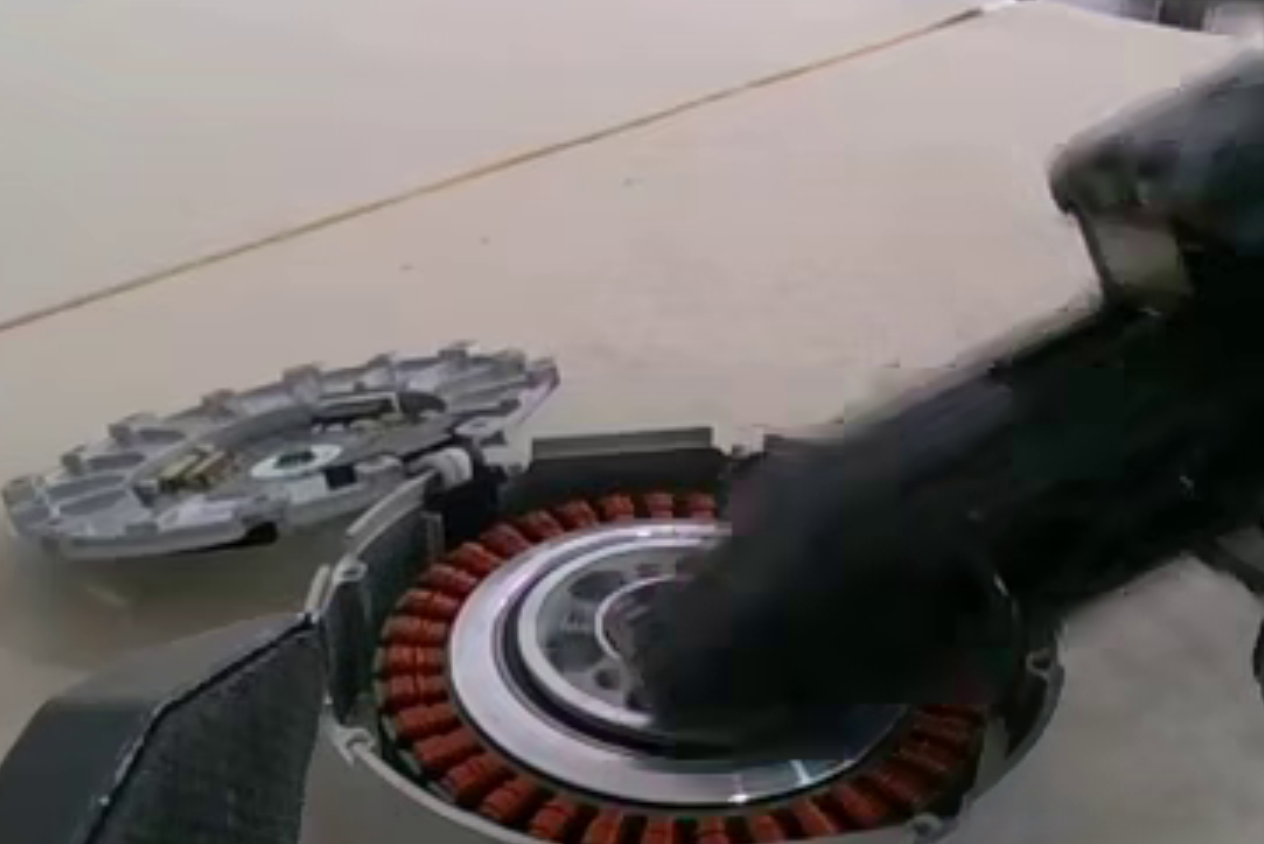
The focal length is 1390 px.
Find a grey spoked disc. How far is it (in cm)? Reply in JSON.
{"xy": [299, 450], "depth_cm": 20.5}
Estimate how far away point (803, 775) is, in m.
0.134
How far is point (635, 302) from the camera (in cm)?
29.7
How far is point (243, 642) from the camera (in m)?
0.087
